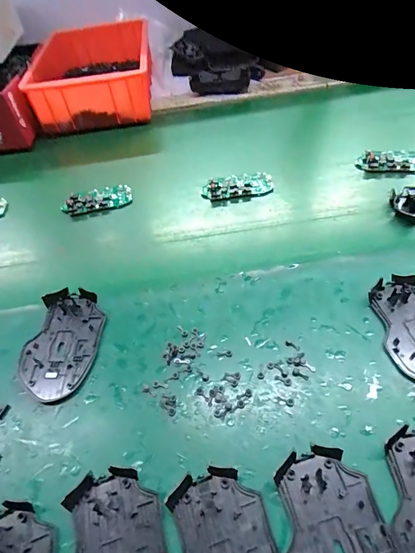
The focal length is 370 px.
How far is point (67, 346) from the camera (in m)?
0.359
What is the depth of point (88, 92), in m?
0.651
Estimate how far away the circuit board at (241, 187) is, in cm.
50.8
